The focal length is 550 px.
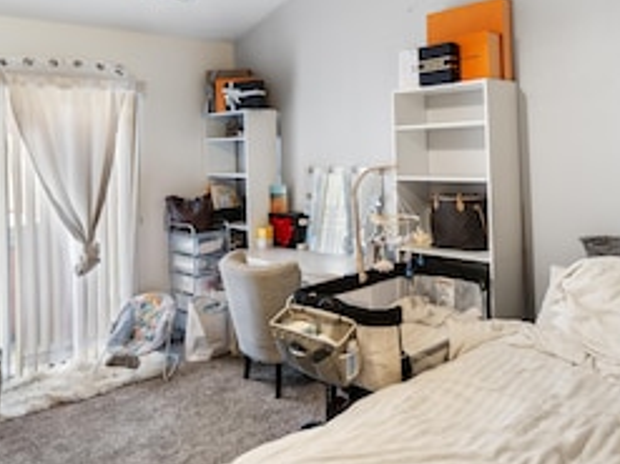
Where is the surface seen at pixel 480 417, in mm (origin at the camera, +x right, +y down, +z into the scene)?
(494, 504, 1664)

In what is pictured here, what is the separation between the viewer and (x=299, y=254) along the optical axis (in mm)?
3813

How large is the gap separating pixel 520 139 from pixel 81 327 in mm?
3133

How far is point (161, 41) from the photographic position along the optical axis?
412cm

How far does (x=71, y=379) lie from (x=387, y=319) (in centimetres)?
252

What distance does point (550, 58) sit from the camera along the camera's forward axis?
2.57 meters

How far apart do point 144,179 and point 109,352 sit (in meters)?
1.27

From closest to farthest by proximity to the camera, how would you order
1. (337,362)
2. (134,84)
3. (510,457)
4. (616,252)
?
(510,457) < (337,362) < (616,252) < (134,84)

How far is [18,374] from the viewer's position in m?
3.74

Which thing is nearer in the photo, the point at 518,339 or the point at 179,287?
the point at 518,339

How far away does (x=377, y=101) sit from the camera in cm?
339

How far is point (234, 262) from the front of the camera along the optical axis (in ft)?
10.8

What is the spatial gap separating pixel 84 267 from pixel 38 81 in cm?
128

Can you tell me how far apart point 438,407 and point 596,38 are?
6.01ft

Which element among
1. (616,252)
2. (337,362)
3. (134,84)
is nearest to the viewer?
(337,362)

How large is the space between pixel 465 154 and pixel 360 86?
92 centimetres

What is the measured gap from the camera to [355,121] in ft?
11.7

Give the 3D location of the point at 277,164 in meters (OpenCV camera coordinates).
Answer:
(-0.24, -0.58, 4.24)

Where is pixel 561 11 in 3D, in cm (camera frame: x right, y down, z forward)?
(122, -109, 248)

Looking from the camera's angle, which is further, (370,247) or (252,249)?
(252,249)

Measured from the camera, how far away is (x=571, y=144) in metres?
2.59

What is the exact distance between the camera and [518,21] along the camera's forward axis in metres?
2.65

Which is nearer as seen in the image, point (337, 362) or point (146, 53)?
point (337, 362)
